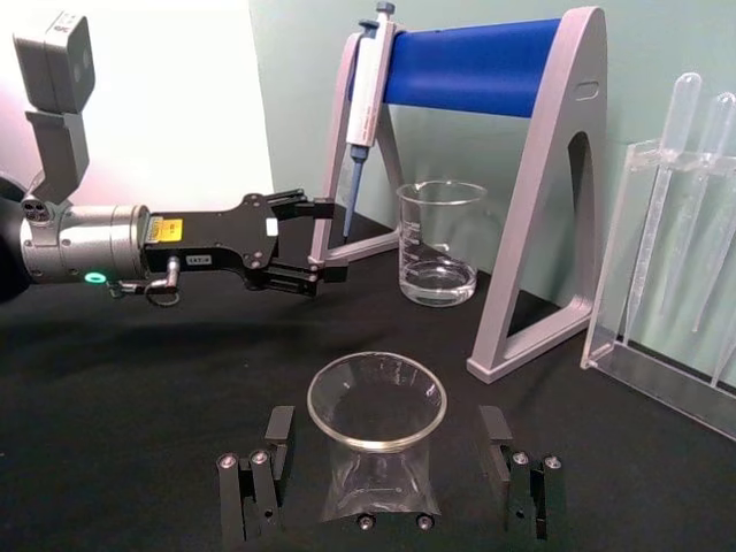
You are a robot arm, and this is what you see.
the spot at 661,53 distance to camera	13.5 in.
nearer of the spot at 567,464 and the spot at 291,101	The spot at 567,464.
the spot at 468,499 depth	10.9 in.
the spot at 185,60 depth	34.3 in.
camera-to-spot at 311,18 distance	28.9 in.
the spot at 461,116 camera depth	21.2 in.
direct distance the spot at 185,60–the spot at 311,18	11.5 in.
